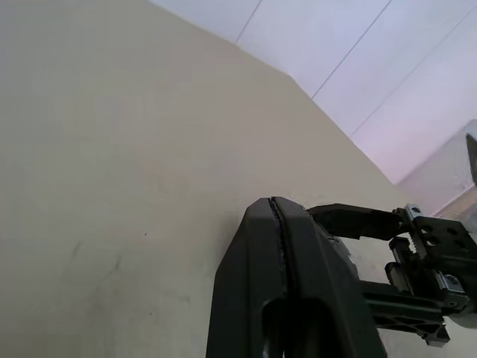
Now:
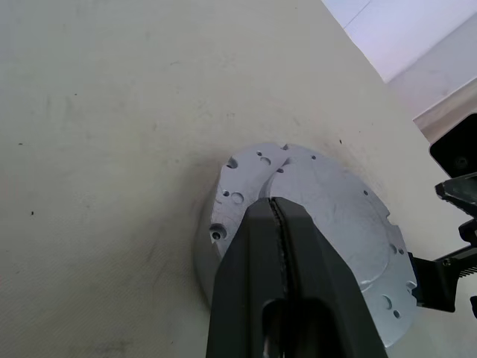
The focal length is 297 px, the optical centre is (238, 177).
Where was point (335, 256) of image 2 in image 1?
on the gripper
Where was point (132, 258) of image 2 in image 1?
[203, 276]
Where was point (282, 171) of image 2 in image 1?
hidden
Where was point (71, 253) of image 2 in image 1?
[173, 267]
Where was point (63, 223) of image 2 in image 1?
[169, 252]
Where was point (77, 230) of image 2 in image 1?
[176, 256]
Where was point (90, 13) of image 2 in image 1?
[179, 142]
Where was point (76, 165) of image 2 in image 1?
[174, 223]
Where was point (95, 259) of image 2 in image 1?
[185, 273]
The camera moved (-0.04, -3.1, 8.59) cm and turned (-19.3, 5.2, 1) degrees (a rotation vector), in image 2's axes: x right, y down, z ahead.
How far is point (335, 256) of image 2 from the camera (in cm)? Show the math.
Match in image 1: it moves with the camera, so can't triangulate
Estimated depth ~ 6.8 cm
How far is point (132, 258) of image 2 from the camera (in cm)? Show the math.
Match in image 1: (203, 276)
Lens distortion: small
Corrected for the turn = (203, 276) rotated by (19.3, -5.2, -1) degrees = (178, 174)
Parallax in y = 174 - 258 = -84 px
Pixels from centre = 174 - 177 = -3 px
Depth = (focal length * move down - pixels from centre * move ahead) / parallax = (297 * (-3.1) - (-3) * 8.59) / (-84) = (-920.7 - (-25.77)) / (-84) = -894.93 / (-84) = 10.7 cm
